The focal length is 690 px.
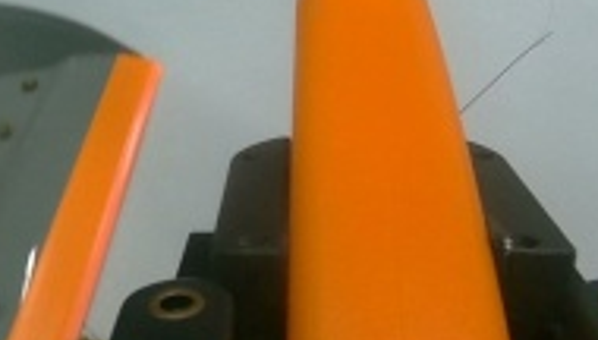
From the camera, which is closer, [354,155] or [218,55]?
[354,155]

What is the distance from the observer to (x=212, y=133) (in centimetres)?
23.7

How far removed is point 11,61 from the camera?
0.262 m

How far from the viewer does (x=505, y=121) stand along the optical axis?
0.764 ft

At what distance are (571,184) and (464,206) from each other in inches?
5.81

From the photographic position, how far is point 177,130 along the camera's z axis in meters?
0.239

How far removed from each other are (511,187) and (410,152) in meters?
0.017

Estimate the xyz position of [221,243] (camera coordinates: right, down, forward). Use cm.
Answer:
(-0.9, 0.9, 8.1)

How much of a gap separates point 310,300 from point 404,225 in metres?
0.014

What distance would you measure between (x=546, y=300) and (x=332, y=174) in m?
0.029

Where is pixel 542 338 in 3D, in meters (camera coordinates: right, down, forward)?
(0.028, 0.019, 0.079)

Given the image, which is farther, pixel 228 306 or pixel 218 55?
pixel 218 55

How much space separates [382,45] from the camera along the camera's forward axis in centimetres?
10.0

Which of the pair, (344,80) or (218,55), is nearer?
(344,80)

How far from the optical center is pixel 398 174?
8.5cm

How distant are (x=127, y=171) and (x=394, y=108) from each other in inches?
5.97

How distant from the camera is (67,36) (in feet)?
0.854

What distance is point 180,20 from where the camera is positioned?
0.279 m

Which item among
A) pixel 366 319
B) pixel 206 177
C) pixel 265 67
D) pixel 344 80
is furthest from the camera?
pixel 265 67

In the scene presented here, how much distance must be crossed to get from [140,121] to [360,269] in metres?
0.177

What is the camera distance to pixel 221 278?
7.9 cm

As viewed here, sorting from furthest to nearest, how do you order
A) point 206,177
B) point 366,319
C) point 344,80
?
point 206,177
point 344,80
point 366,319

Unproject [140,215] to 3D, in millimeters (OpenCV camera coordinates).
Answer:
(-50, 14, 217)
